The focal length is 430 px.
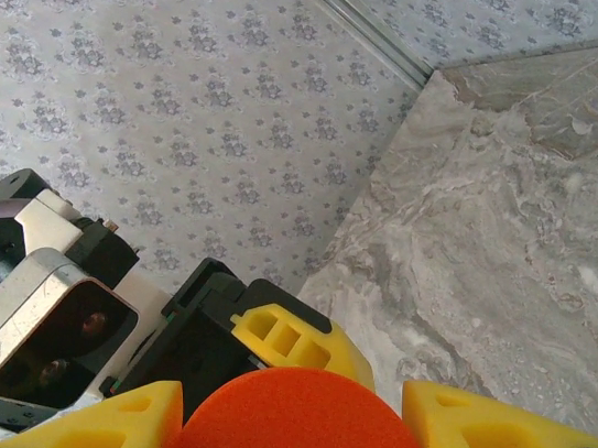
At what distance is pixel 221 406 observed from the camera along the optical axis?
78mm

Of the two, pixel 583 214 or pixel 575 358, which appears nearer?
pixel 575 358

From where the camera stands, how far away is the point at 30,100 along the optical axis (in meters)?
0.629

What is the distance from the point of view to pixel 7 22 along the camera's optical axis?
0.600m

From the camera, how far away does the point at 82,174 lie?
2.212ft

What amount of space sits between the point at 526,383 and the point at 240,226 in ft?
1.733

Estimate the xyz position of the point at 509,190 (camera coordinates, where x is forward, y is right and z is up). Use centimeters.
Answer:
(50.3, 24.3, 3.8)

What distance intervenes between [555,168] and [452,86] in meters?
0.287

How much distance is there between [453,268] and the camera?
51.5cm

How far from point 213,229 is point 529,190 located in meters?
0.502

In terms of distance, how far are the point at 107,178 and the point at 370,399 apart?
699 mm

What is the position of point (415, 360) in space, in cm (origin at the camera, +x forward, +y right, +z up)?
(49.1, 13.4, -15.7)

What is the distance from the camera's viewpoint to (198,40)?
689 mm

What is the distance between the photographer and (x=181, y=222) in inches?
29.38

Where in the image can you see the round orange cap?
[297, 439]

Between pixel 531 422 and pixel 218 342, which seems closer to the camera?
pixel 531 422

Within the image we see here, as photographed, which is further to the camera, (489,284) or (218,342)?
(489,284)

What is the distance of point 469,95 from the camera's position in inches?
25.68
